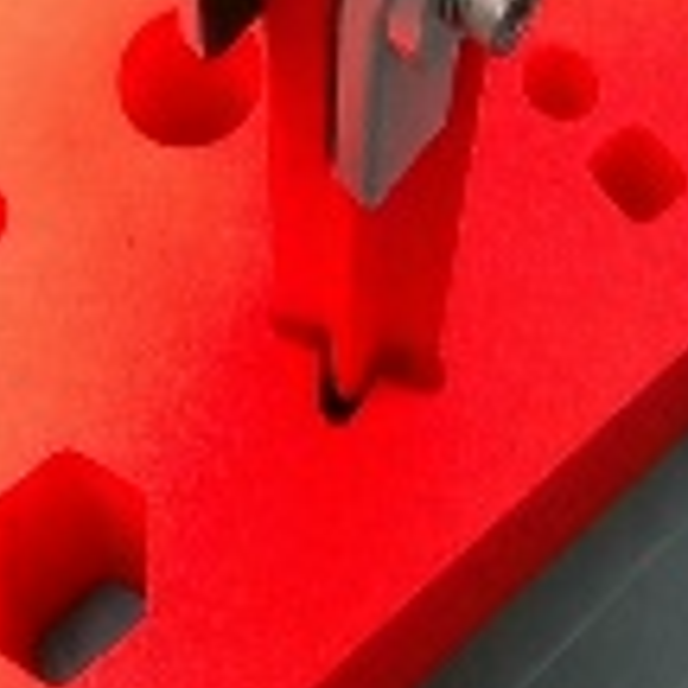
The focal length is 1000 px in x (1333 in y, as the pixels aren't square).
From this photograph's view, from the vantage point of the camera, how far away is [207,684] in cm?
17.8

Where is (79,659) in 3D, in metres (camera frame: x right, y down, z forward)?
(-0.061, 0.054, 0.227)

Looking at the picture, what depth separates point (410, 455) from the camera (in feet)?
0.649

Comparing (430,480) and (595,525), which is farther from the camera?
(595,525)

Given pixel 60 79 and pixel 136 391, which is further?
pixel 60 79

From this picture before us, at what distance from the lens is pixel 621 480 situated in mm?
240

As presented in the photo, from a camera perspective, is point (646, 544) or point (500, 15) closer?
point (500, 15)

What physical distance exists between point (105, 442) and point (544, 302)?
0.307ft

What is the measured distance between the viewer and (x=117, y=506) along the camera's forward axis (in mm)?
203

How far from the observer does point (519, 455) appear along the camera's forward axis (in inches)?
7.82

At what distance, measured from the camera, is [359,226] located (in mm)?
173

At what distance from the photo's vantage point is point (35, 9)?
0.801ft

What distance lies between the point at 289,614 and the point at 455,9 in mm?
97

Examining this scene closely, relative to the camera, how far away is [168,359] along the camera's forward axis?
204 millimetres

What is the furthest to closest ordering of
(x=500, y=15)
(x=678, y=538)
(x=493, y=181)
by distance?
(x=678, y=538), (x=493, y=181), (x=500, y=15)

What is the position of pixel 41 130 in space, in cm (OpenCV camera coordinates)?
(-7.1, -3.8, 22.8)

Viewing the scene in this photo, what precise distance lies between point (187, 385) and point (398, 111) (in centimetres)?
8.1

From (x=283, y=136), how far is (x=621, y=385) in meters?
0.082

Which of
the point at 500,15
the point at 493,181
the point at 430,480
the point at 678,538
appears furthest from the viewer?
the point at 678,538

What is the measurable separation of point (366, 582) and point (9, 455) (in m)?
0.072

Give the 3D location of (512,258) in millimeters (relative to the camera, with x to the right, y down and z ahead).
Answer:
(36, -14, 217)

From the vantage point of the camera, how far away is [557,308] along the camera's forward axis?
21.3 cm

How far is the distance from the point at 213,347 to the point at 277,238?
0.024 metres
